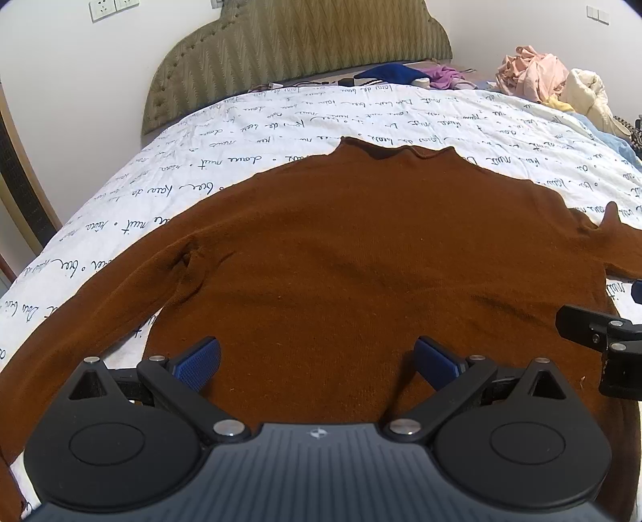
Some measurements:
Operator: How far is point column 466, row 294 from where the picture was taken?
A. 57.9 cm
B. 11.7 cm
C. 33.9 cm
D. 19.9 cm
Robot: D. 19.9 cm
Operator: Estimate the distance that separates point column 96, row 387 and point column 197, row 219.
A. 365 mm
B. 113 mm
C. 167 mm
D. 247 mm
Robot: D. 247 mm
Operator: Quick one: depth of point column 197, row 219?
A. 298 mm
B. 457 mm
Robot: A. 298 mm
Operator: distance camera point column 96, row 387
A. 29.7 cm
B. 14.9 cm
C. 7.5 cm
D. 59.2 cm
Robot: C. 7.5 cm
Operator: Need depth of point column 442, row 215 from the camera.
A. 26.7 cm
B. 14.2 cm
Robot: A. 26.7 cm
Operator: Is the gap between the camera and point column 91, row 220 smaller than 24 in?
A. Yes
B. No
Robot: A. Yes
